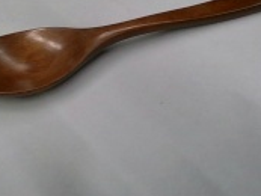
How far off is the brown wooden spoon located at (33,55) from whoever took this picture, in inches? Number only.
6.2
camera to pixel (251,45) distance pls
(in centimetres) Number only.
16.3
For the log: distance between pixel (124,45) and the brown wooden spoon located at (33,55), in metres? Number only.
0.047
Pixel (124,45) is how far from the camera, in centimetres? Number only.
17.0
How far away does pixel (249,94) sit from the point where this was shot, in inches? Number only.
5.8
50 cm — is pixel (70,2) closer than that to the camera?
Yes.
